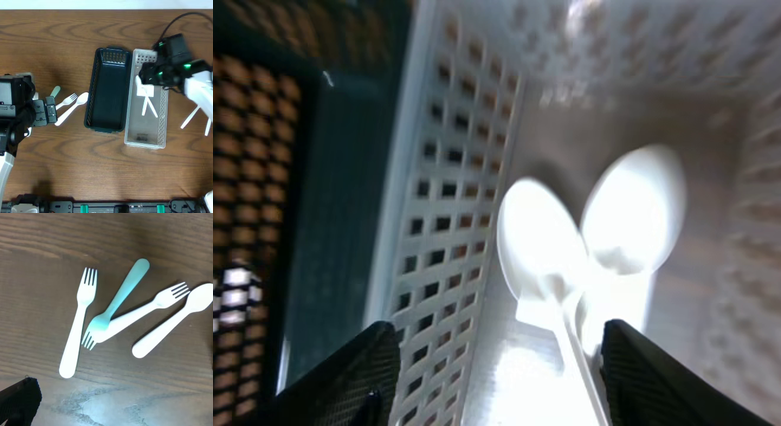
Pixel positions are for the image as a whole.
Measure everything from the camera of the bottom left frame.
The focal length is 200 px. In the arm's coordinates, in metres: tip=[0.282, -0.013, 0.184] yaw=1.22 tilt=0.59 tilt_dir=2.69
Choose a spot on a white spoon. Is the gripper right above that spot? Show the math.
White spoon: pixel (177, 322)
Spot straight below the gripper: (118, 358)
Gap right in the image ≈ 0.086 m
Gap up in the image ≈ 0.055 m
Image right, in the arm's axes = (cos(yaw), sin(yaw)) = (cos(1.22), sin(1.22)) = (0.344, 0.939)
Image up, in the arm's axes = (-sin(yaw), cos(yaw)) = (-0.939, 0.344)
Move = gap right × image right + gap up × image up = 0.086 × (0.344, 0.939) + 0.055 × (-0.939, 0.344) = (-0.022, 0.100) m
New position = tip + move = (0.282, -0.013) + (-0.022, 0.100) = (0.260, 0.087) m
Distance to move = √((-0.022)² + 0.100²) = 0.102 m
Lined up (within 0.02 m)? 0.102 ≥ 0.02, so no
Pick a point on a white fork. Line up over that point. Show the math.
White fork: pixel (78, 325)
Spot straight below the gripper: (118, 358)
Gap right in the image ≈ -0.060 m
Gap up in the image ≈ 0.048 m
Image right, in the arm's axes = (cos(yaw), sin(yaw)) = (cos(1.22), sin(1.22)) = (0.344, 0.939)
Image up, in the arm's axes = (-sin(yaw), cos(yaw)) = (-0.939, 0.344)
Move = gap right × image right + gap up × image up = -0.060 × (0.344, 0.939) + 0.048 × (-0.939, 0.344) = (-0.066, -0.040) m
New position = tip + move = (0.282, -0.013) + (-0.066, -0.040) = (0.216, -0.053) m
Distance to move = √((-0.066)² + (-0.040)²) = 0.077 m
Lined up to begin with (within 0.02 m)? 0.077 ≥ 0.02, so no
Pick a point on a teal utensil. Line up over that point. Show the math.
Teal utensil: pixel (122, 292)
Spot straight below the gripper: (118, 358)
Gap right in the image ≈ 0.004 m
Gap up in the image ≈ 0.099 m
Image right, in the arm's axes = (cos(yaw), sin(yaw)) = (cos(1.22), sin(1.22)) = (0.344, 0.939)
Image up, in the arm's axes = (-sin(yaw), cos(yaw)) = (-0.939, 0.344)
Move = gap right × image right + gap up × image up = 0.004 × (0.344, 0.939) + 0.099 × (-0.939, 0.344) = (-0.092, 0.038) m
New position = tip + move = (0.282, -0.013) + (-0.092, 0.038) = (0.190, 0.025) m
Distance to move = √((-0.092)² + 0.038²) = 0.100 m
Lined up to begin with (within 0.02 m)? 0.100 ≥ 0.02, so no
